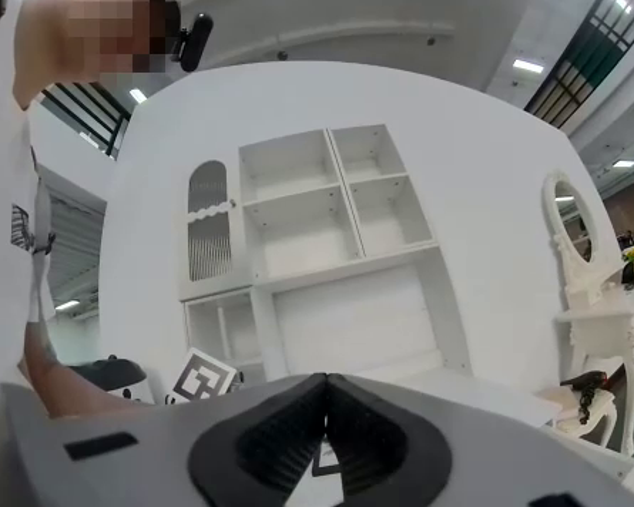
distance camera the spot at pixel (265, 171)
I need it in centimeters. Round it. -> 111 centimeters
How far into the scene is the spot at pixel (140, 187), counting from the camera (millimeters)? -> 1300 millimeters
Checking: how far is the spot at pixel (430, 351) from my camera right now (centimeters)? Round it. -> 84 centimeters
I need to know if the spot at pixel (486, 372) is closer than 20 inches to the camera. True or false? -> false
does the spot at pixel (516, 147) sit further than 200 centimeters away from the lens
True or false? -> false
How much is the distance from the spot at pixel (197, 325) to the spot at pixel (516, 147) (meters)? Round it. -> 2.14 meters
